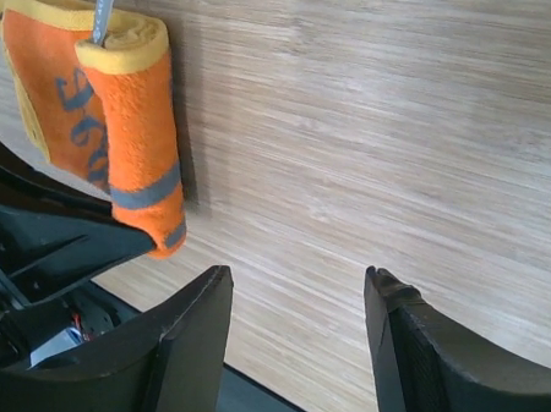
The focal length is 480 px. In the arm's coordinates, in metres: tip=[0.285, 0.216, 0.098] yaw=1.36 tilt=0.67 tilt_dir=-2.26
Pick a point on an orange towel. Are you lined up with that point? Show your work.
Orange towel: pixel (120, 130)
Going straight down, the gripper lands at: (412, 169)
Offset right in the picture ≈ -0.139 m
Offset up in the picture ≈ -0.002 m
Picture right, in the arm's axes = (cos(yaw), sin(yaw)) = (cos(1.36), sin(1.36)) = (0.209, 0.978)
Picture up, in the arm's axes = (-sin(yaw), cos(yaw)) = (-0.978, 0.209)
Move = offset right × picture right + offset up × picture up = -0.139 × (0.209, 0.978) + (-0.002) × (-0.978, 0.209) = (-0.027, -0.136) m
New position = tip + move = (0.285, 0.216) + (-0.027, -0.136) = (0.258, 0.080) m
Length of the move = √((-0.027)² + (-0.136)²) = 0.139 m
Lined up (within 0.02 m)? 0.139 ≥ 0.02, so no
